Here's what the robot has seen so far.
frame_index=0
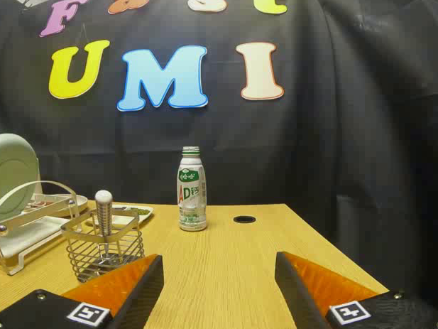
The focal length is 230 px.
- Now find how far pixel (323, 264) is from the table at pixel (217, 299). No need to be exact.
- 16 centimeters.
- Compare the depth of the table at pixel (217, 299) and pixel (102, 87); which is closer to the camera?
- The table at pixel (217, 299).
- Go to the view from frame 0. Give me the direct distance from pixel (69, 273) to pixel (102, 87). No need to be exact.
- 80 centimeters.
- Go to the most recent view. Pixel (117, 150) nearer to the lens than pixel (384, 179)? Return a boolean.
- False
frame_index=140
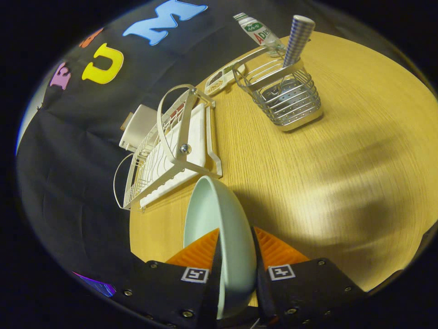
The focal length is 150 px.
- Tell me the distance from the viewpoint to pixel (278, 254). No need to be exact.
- 8 centimeters.
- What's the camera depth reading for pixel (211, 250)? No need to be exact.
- 9 centimeters.
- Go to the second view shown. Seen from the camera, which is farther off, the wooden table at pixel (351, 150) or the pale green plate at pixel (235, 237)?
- The wooden table.
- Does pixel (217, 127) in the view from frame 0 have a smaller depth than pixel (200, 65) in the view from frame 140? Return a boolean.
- False
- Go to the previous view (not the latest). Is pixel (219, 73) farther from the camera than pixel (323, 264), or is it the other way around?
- Pixel (219, 73).
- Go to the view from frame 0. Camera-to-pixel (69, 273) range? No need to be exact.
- 25 centimeters.
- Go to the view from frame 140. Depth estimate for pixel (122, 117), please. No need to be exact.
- 75 centimeters.
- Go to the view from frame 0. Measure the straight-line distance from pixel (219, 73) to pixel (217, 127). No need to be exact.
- 24 centimeters.
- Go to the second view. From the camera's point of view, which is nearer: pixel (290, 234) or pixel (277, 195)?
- Pixel (290, 234).
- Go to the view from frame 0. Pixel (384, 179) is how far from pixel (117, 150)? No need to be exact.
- 93 centimeters.
